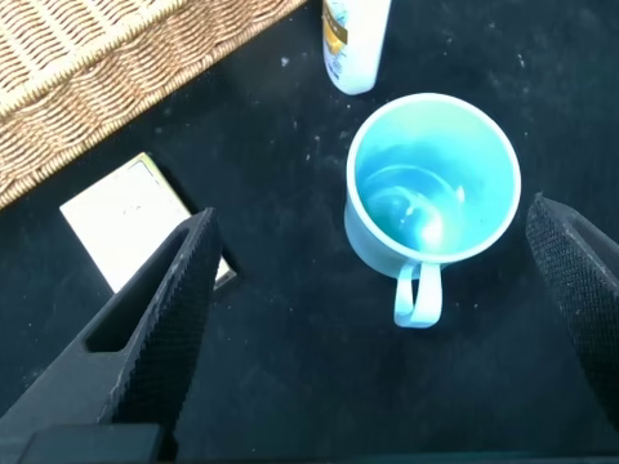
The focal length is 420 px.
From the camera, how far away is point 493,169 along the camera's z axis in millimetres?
191

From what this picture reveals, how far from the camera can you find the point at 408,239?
0.262 m

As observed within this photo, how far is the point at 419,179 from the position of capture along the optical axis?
0.247 m

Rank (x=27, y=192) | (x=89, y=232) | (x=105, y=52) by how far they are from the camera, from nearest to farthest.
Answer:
(x=105, y=52)
(x=89, y=232)
(x=27, y=192)

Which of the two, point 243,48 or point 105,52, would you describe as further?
point 243,48

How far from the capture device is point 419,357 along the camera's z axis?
0.810 feet

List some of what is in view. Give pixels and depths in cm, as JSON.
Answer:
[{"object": "light blue mug", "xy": [435, 181], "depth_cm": 24.1}]

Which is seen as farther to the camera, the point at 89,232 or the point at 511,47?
the point at 511,47

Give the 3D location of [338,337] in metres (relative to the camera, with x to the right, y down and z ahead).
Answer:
(0.018, 0.064, 0.254)

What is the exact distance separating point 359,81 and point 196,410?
23.2 centimetres

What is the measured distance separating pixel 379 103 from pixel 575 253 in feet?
0.732

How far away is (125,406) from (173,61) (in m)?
0.264

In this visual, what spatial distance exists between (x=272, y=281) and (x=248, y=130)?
0.350 feet

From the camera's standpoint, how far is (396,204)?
0.867 feet

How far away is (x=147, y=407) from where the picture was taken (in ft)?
0.235

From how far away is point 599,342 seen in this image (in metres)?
0.084

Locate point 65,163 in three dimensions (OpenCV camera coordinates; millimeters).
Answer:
(-163, -46, 289)

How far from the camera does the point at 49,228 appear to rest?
0.281 m
